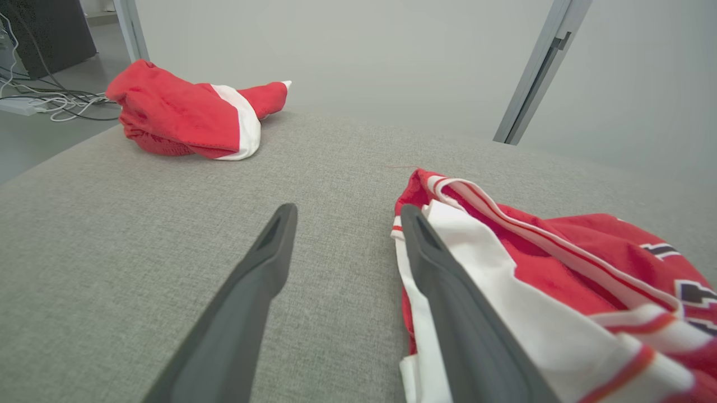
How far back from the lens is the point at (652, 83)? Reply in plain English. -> That's 547 mm.
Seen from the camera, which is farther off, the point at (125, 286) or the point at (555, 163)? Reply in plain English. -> That would be the point at (555, 163).
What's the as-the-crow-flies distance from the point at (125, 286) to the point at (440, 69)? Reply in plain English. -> It comes to 658 mm.
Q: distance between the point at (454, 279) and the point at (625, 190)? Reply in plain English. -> Straight line: 383 mm.
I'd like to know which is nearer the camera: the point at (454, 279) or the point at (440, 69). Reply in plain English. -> It looks like the point at (454, 279) is nearer.
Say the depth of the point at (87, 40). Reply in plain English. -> The depth is 1435 mm.
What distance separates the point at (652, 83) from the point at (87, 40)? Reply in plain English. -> Straight line: 2389 mm.
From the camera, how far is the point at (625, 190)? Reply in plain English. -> Approximately 315 mm.
